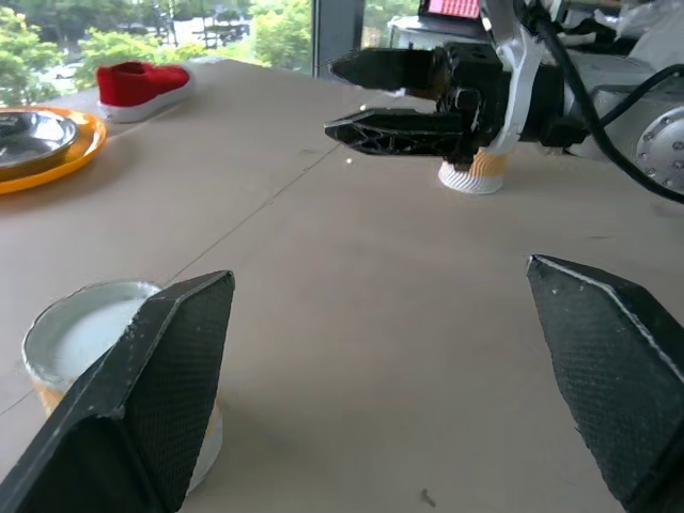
Query: How much more remote from the camera is the spot at pixel x=369, y=285 than the spot at pixel x=213, y=454? In cm, please. Just the number.
Result: 11.2
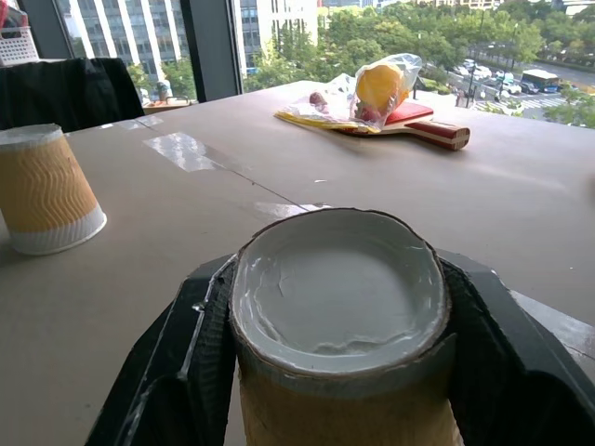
Query: How much more remote from the camera is the spot at pixel x=77, y=100 than the spot at pixel x=361, y=407? In cm, please. Just the number.
Result: 82.0
